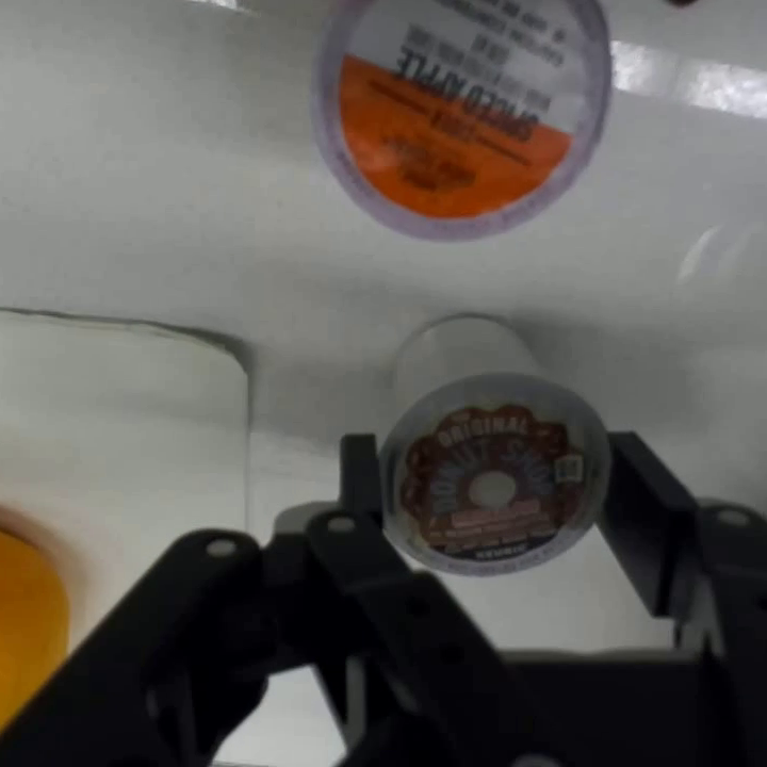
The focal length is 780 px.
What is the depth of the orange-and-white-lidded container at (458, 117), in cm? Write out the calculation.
Physical span ≈ 4.9 cm
Opposite edges: (314, 120), (605, 120)
Span in the image = 605 - 314 = 291 px
Depth = focal length × physical span / span in the image = 780 × 4.9 / 291 = 13.1 cm
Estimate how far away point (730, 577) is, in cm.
10.2
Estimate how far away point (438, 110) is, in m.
0.130
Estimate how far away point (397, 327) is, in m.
0.198
